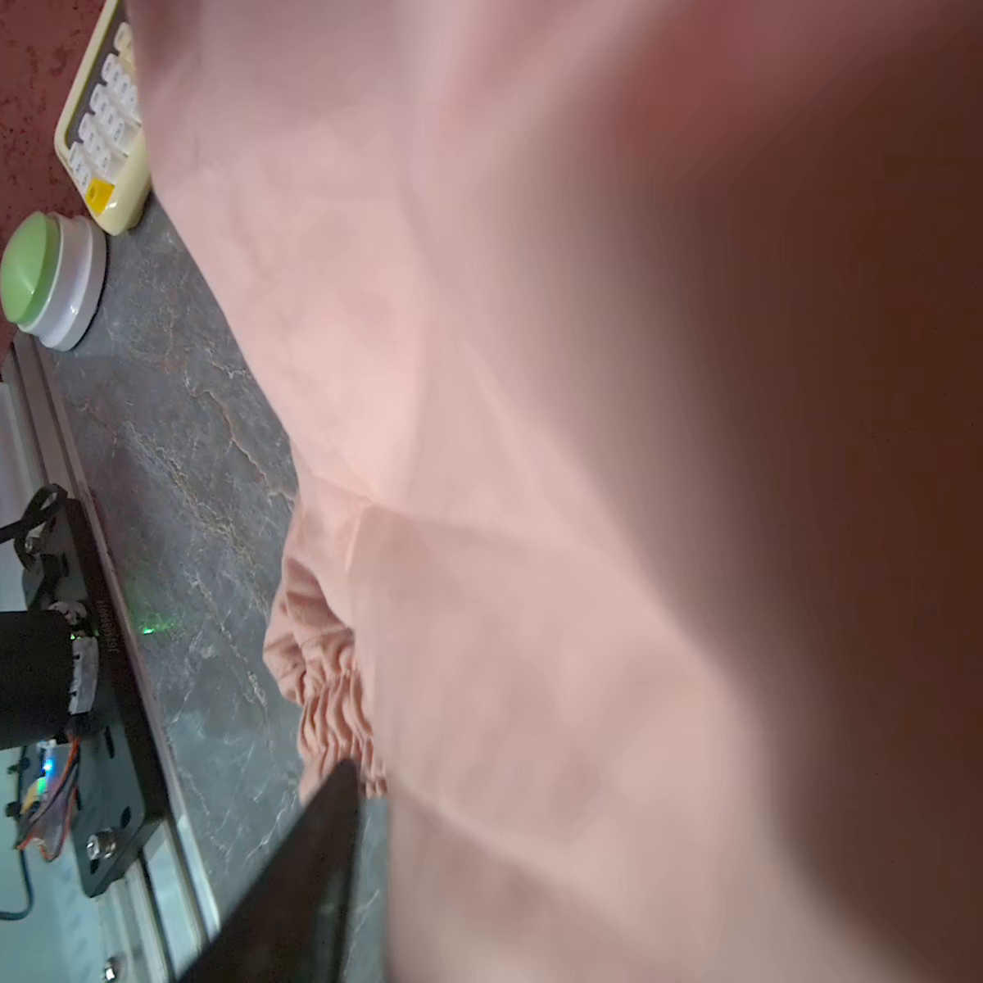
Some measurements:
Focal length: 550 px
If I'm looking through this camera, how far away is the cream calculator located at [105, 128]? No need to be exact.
Somewhere near 34 cm.
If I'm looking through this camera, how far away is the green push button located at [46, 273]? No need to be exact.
Somewhere near 35 cm.
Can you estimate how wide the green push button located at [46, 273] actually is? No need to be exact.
My estimate is 7 cm.
